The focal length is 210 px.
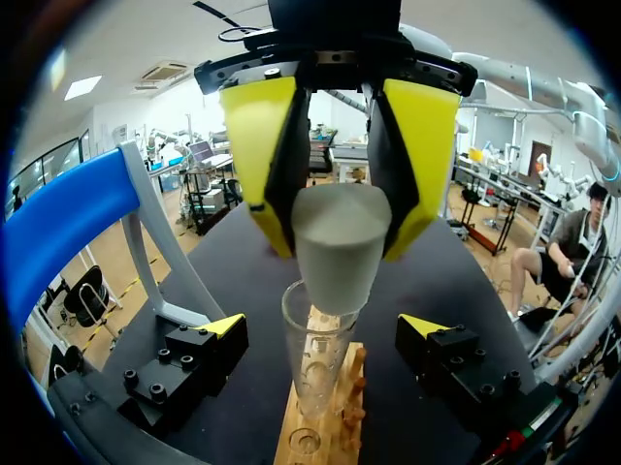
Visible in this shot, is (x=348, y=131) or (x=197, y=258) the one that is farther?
(x=348, y=131)

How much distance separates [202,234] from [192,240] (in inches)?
5.36

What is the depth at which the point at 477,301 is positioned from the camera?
0.963ft

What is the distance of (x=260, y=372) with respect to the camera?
0.212 meters

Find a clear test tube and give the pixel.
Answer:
[313,363]

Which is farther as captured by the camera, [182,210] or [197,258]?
[182,210]

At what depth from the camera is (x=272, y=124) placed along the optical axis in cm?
6.8

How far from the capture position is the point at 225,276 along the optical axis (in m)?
0.362

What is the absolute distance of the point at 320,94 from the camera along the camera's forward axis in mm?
3990

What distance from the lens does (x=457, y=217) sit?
8.206 ft

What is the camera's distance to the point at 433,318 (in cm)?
27.8

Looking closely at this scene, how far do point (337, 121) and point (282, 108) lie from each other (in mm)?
5143

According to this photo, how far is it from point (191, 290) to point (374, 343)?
0.795 ft

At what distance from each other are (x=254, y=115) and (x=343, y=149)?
2172 millimetres

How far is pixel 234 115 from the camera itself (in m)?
0.067

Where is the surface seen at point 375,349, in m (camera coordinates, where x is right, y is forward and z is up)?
(0.074, 0.243, -0.143)

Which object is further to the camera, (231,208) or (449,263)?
(231,208)

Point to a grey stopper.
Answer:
(335, 251)

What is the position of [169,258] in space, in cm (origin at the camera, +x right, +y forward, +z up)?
(-16.2, 17.7, -1.7)
